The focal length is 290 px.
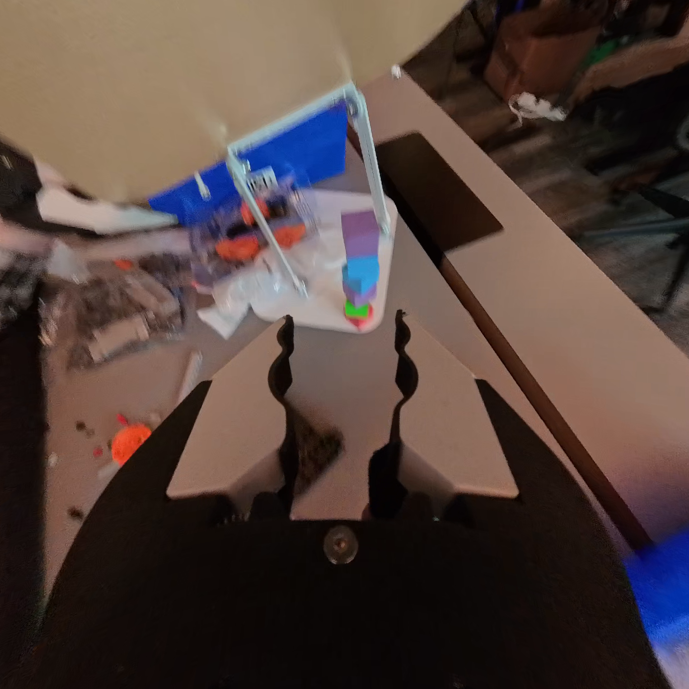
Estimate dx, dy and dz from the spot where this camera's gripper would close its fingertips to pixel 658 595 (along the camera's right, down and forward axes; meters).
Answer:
(0.203, 0.178, 0.035)

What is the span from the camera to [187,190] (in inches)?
15.35

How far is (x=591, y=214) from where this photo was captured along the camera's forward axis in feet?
4.29

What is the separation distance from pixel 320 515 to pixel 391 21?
0.40m

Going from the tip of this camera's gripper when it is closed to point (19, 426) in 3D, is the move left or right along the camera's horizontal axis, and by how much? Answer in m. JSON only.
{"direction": "left", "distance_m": 0.348}

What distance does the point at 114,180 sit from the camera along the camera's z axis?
18.1 centimetres

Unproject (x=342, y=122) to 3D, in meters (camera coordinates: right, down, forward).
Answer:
(-0.003, -0.299, 0.390)

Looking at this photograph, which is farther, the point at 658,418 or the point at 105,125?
the point at 658,418

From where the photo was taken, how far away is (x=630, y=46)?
1.82m

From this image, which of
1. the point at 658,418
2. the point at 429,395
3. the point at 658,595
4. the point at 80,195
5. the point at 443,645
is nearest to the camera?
the point at 443,645

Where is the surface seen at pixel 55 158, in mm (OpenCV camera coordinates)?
(-134, -87, 134)

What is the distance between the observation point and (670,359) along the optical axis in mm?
314

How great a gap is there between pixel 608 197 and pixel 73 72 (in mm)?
1903

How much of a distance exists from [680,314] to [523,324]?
4.273ft

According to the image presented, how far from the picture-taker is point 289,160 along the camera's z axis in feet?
1.34

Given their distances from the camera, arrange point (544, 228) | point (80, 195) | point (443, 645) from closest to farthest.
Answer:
point (443, 645), point (80, 195), point (544, 228)

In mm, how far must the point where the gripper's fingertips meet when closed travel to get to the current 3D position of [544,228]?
391

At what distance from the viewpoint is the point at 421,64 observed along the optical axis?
1892mm

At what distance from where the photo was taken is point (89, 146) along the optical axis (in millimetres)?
140

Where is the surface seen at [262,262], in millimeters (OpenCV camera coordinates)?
(-98, -98, 345)

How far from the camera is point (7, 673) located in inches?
9.05

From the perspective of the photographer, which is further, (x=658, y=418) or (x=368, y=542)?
(x=658, y=418)

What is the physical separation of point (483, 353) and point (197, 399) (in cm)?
31.7

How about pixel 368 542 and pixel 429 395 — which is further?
pixel 429 395

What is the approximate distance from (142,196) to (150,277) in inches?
6.98

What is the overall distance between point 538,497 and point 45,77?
7.44 inches

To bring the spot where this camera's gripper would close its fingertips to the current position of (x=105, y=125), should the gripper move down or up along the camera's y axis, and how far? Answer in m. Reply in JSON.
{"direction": "up", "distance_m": 0.086}
